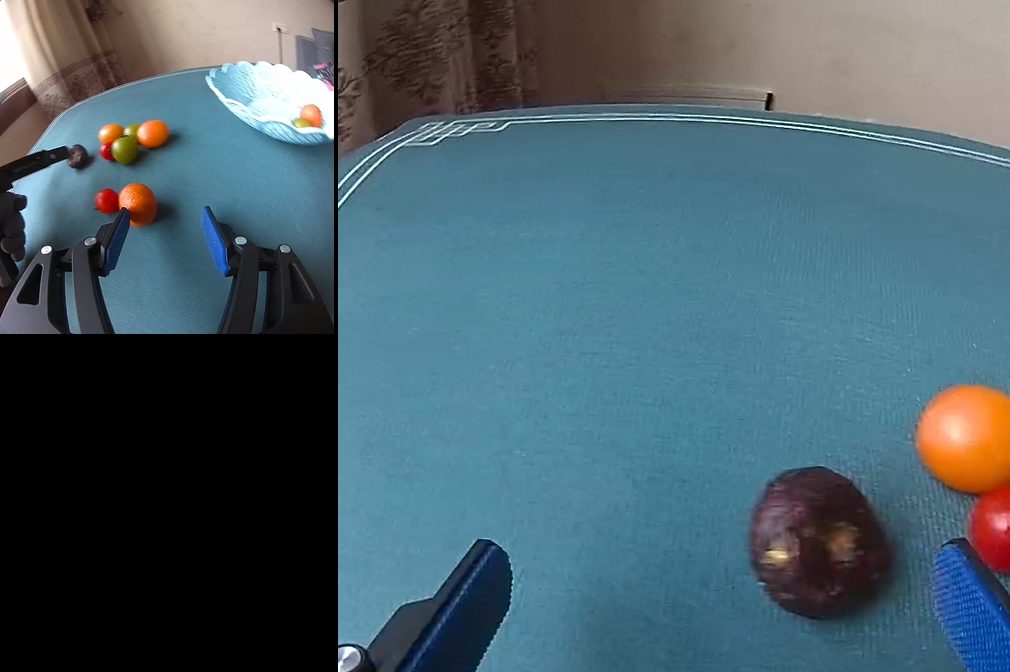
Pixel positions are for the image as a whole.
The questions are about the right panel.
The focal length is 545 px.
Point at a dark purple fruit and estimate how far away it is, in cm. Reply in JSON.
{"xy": [817, 542], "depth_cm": 13.1}
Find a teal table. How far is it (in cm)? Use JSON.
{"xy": [635, 313], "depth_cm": 21.9}
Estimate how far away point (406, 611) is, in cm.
7.9
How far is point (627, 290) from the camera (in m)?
0.23
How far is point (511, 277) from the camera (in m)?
0.23
